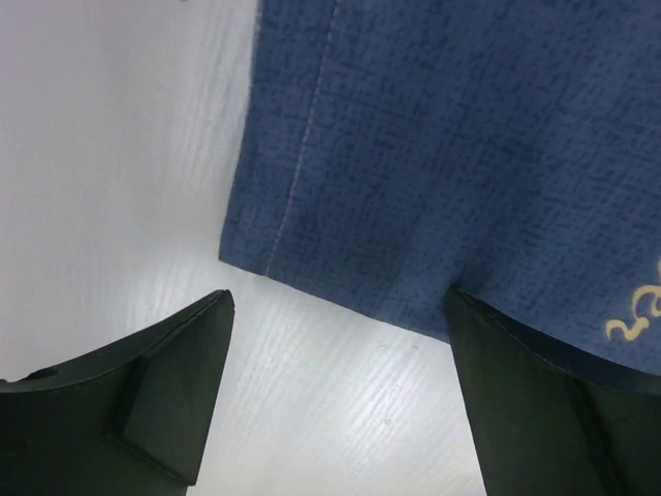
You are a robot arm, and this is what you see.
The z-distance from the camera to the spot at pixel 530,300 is 13.9 cm.
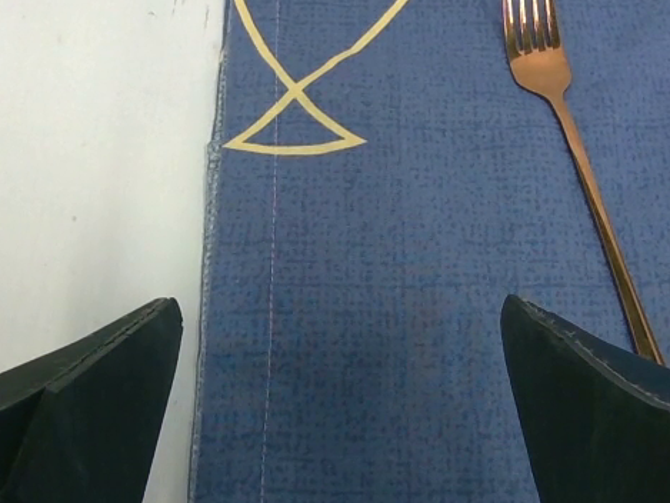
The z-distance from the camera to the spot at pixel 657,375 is 9.2 cm.
